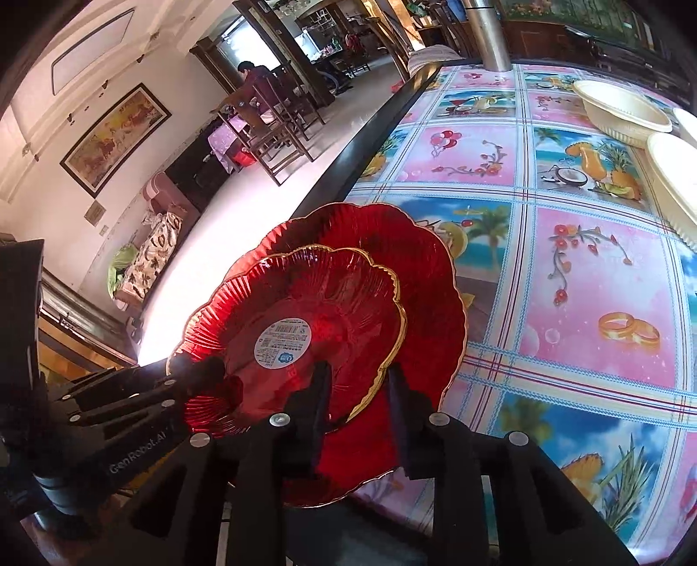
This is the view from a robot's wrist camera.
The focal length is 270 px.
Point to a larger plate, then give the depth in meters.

(392, 243), 0.167 m

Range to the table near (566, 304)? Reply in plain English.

I'd estimate 0.130 m.

